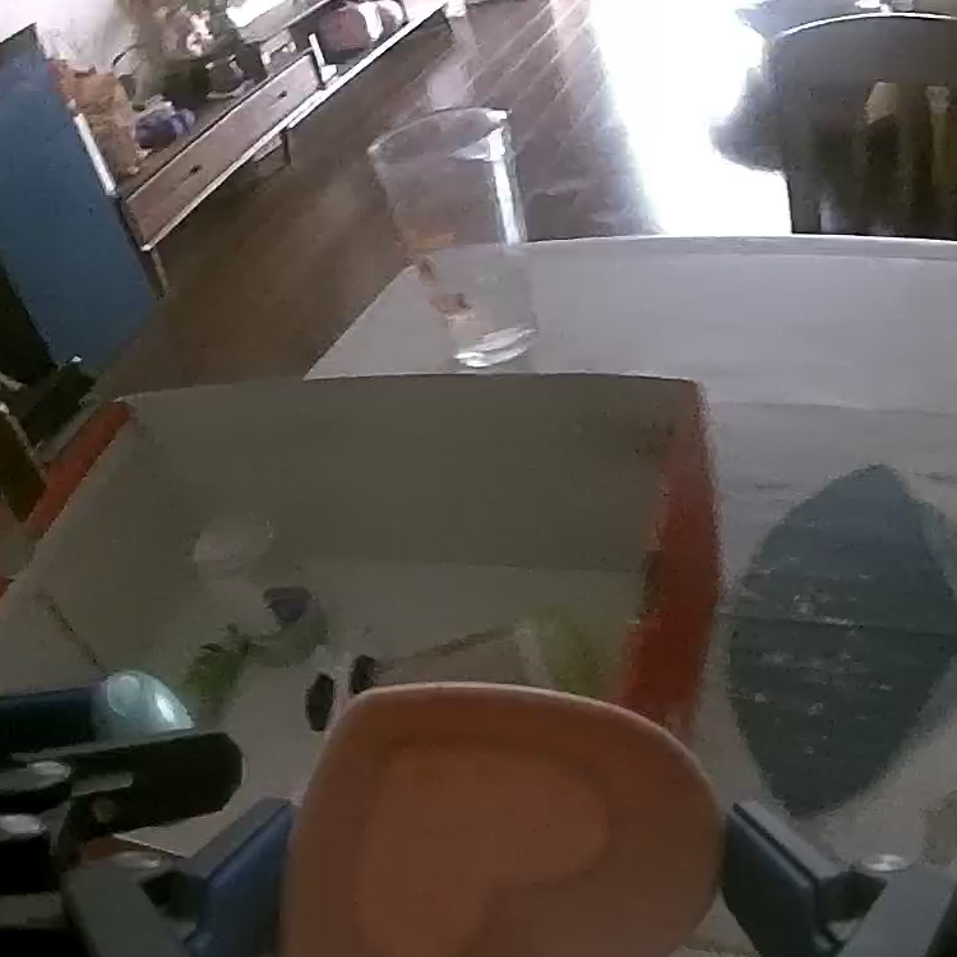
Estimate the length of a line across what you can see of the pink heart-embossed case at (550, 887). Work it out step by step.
Real size ≈ 5.9 cm
Opposite edges: (285, 868), (712, 899)
Apparent size = √((712 - 285)² + (899 - 868)²) = 428 px
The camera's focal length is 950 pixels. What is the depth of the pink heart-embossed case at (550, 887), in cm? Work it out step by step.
Depth = focal length · real size / apparent size = 950 · 5.9 / 428 = 13.1 cm
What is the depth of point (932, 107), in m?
1.608
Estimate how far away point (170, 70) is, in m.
2.661
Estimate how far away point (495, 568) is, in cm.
44.5
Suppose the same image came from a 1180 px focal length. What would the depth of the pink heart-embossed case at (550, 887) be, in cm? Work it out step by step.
Depth = focal length · real size / apparent size = 1180 · 5.9 / 428 = 16.3 cm
